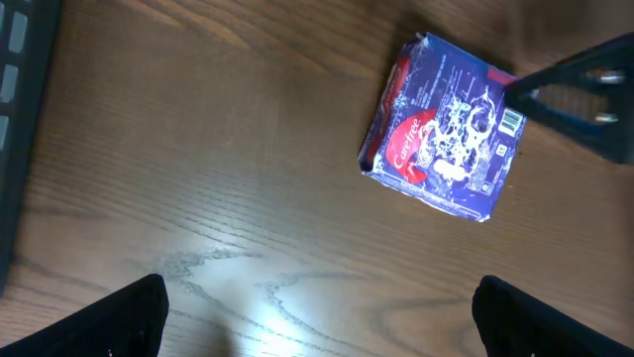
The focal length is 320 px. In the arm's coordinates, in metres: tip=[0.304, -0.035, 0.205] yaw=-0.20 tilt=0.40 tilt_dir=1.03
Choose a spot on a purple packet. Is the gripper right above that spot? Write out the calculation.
Purple packet: pixel (439, 148)
Spot straight below the gripper: (287, 196)
Gap right in the picture ≈ 0.120 m
Gap up in the picture ≈ 0.047 m
Picture right, in the arm's axes = (cos(yaw), sin(yaw)) = (cos(-0.20), sin(-0.20)) = (0.980, -0.199)
Picture up, in the arm's axes = (-sin(yaw), cos(yaw)) = (0.199, 0.980)
Move = gap right × picture right + gap up × picture up = 0.120 × (0.980, -0.199) + 0.047 × (0.199, 0.980) = (0.127, 0.022) m
New position = tip + move = (0.304, -0.035) + (0.127, 0.022) = (0.431, -0.013) m
Length of the move = √(0.127² + 0.022²) = 0.129 m
Lined up (within 0.02 m)? 0.129 ≥ 0.02, so no
